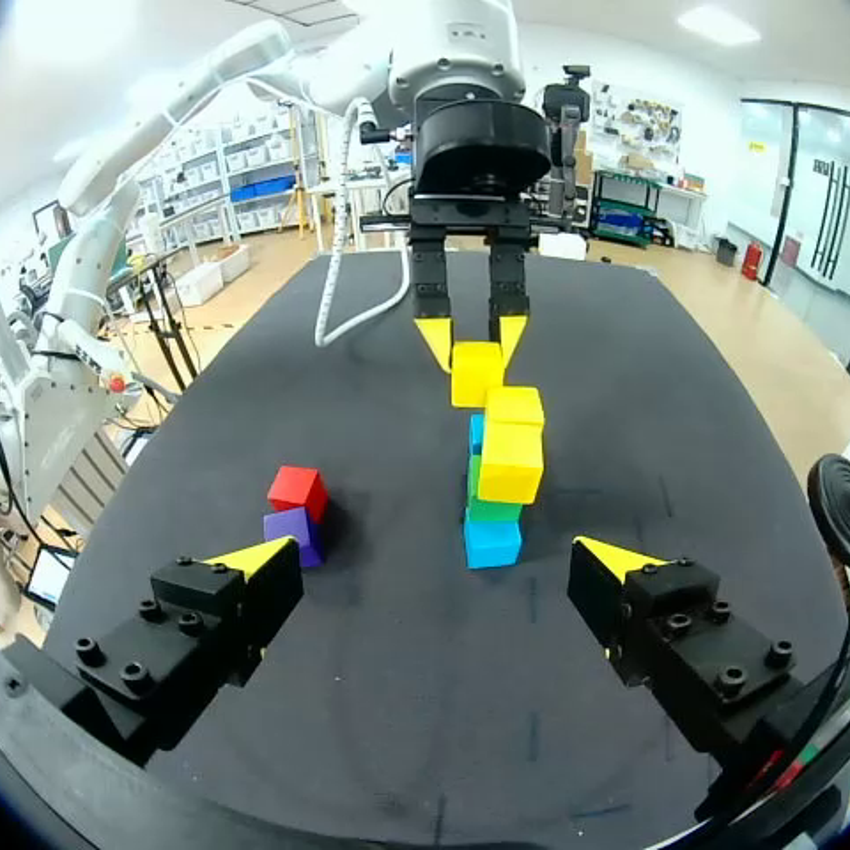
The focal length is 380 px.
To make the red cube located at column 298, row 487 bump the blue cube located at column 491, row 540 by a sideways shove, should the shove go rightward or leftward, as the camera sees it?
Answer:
Rightward
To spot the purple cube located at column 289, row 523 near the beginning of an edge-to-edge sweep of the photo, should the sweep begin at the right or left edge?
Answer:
Left
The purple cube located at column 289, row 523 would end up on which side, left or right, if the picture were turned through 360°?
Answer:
Left
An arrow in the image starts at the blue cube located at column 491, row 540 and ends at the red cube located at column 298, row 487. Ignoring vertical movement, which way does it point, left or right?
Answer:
Left
